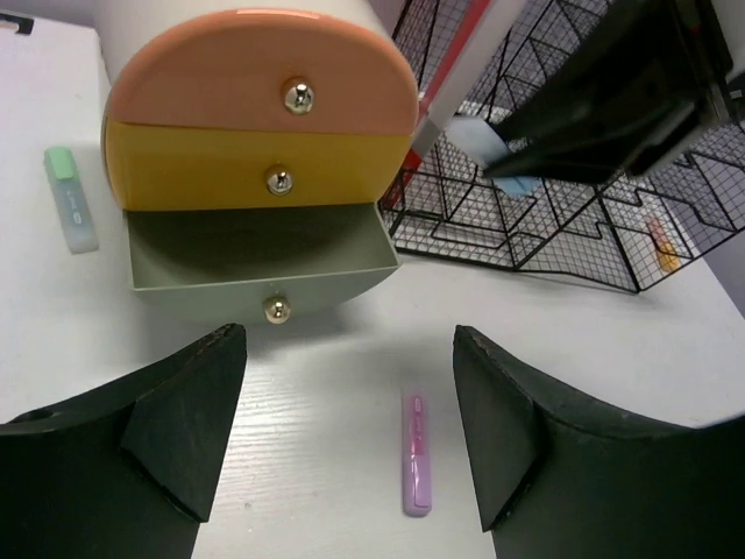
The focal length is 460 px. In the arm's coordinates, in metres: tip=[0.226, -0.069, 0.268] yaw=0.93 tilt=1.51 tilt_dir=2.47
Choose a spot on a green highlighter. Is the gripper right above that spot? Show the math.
Green highlighter: pixel (70, 200)
Where the gripper would land: (237, 490)
Offset right in the picture ~ -0.194 m
Offset up in the picture ~ 0.235 m
Picture right, in the arm's axes = (cos(yaw), sin(yaw)) = (cos(0.93), sin(0.93)) = (0.598, 0.802)
Picture up, in the arm's axes = (-sin(yaw), cos(yaw)) = (-0.802, 0.598)
Move = offset right * picture right + offset up * picture up = -0.194 * (0.598, 0.802) + 0.235 * (-0.802, 0.598) = (-0.304, -0.015) m
Goal = tip + move = (0.226, -0.069) + (-0.304, -0.015) = (-0.078, -0.084) m
Distance to move = sqrt((-0.304)**2 + (-0.015)**2) = 0.304 m
Lined up (within 0.02 m)? 0.304 >= 0.02, so no
